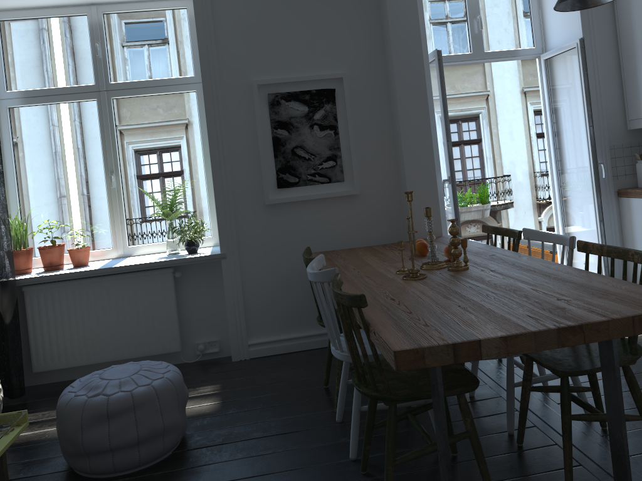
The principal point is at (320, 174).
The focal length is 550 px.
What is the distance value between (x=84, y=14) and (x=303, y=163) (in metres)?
2.08

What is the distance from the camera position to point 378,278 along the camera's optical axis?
2677mm

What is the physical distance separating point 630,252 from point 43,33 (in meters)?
4.17

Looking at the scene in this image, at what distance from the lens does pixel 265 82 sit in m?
3.93

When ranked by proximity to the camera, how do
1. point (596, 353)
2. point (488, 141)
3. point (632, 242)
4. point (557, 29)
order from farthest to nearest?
point (488, 141)
point (557, 29)
point (632, 242)
point (596, 353)

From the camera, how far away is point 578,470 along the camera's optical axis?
2131 mm

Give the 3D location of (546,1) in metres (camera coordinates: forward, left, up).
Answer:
(4.68, -1.91, 1.47)

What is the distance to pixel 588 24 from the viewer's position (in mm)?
4278

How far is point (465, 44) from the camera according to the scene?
84.8ft

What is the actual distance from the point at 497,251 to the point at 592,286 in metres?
0.97

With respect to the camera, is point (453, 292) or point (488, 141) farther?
point (488, 141)

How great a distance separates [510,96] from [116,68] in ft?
34.6

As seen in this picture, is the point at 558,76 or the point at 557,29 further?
the point at 558,76

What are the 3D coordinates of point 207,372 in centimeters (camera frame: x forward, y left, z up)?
(371, 76, -133)

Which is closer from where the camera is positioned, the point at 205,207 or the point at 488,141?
the point at 205,207

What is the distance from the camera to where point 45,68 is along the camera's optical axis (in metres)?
4.24

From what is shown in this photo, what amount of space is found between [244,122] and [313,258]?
143 cm

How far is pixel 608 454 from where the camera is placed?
2.21 meters

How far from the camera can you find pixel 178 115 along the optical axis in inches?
172

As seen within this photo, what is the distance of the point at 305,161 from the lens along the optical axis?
400 centimetres

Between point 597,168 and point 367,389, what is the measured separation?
3.01 meters

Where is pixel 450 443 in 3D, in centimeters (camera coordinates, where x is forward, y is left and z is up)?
(199, -47, -97)

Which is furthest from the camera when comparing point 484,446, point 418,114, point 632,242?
point 632,242
